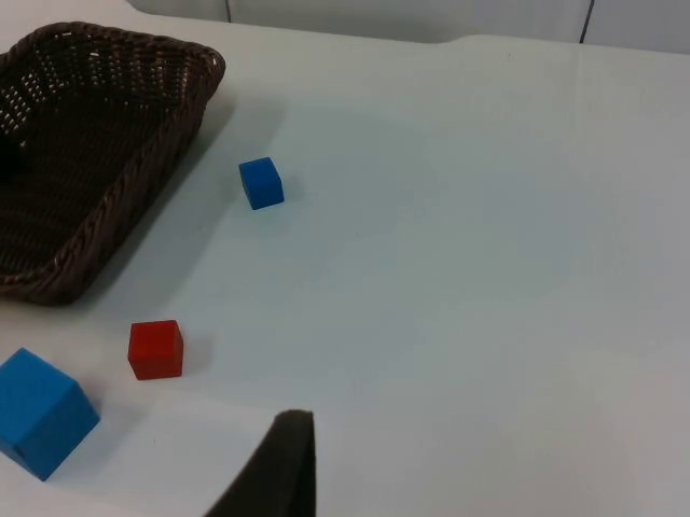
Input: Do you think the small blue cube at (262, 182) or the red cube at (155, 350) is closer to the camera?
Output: the red cube
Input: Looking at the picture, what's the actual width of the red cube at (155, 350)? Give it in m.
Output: 0.035 metres
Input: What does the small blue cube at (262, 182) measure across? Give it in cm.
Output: 3.1 centimetres
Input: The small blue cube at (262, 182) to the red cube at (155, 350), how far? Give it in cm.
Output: 17.3 centimetres
